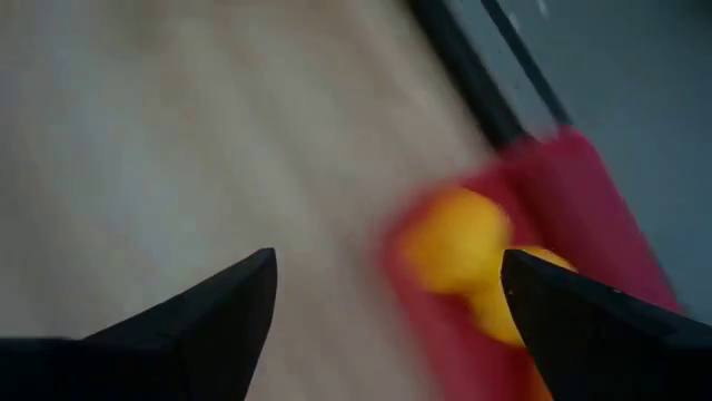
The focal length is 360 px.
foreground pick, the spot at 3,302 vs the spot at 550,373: spot at 550,373
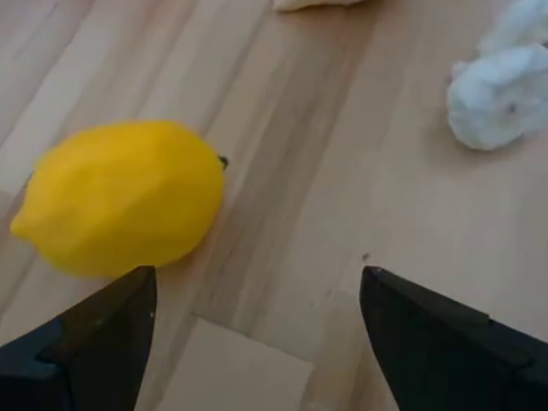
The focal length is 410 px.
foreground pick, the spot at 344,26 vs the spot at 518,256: spot at 518,256
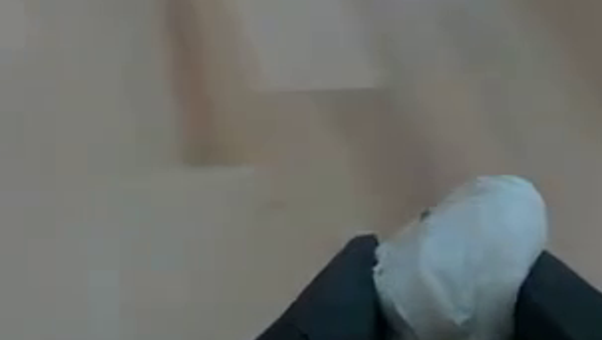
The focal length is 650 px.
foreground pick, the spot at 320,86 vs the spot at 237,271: spot at 237,271
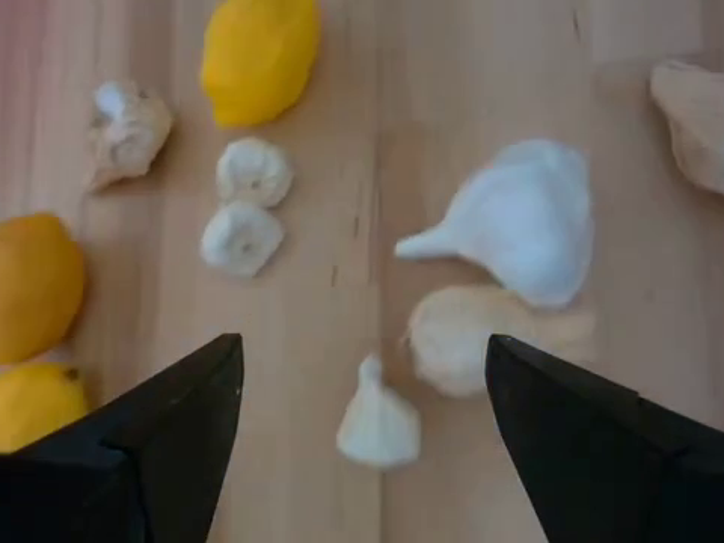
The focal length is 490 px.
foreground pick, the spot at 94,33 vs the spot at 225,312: spot at 225,312
